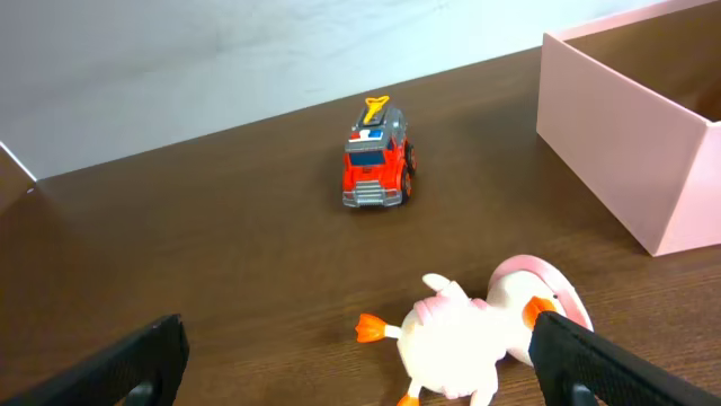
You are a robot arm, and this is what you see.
am i left of the red toy fire truck
Return a boolean.
True
What distance along the pointing axis separates the jaws from the pink-and-white duck toy, in mm?
72
Compute the depth of the red toy fire truck in camera coordinates. [mm]
323
Looking at the image, is the pink-and-white duck toy situated on the gripper's left or right?
right
